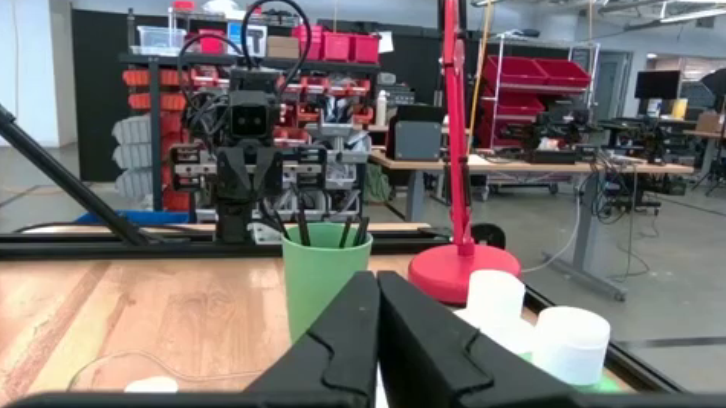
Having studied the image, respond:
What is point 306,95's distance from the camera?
2.241m

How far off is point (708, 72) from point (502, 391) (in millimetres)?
6754

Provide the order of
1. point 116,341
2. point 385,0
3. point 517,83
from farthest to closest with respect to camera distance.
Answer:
point 385,0 → point 517,83 → point 116,341

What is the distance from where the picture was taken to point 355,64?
2.209 metres

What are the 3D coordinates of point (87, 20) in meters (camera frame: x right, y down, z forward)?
(-1.936, -1.292, 3.339)

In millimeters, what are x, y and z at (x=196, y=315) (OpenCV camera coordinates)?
(-188, 126, 545)

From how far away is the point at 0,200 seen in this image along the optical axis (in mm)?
3269

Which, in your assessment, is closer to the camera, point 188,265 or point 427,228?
point 188,265

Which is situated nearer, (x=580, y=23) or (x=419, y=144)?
(x=419, y=144)

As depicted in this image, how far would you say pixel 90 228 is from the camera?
29.60 inches

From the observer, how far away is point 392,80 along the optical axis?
182.79 inches

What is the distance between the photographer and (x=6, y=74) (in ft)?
14.056

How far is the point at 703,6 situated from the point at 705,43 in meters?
0.383

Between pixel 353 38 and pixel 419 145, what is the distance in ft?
1.858

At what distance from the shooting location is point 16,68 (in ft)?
14.087

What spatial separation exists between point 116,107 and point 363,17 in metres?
2.648

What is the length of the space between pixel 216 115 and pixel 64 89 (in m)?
4.736

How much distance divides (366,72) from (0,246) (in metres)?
1.798

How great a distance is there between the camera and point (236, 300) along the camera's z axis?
59.3cm

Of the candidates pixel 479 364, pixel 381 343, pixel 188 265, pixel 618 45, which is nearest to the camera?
pixel 479 364

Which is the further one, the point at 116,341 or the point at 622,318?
the point at 622,318

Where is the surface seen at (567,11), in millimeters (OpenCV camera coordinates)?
(2105, -1992, 5293)

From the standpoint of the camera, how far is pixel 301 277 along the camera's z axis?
0.441 m
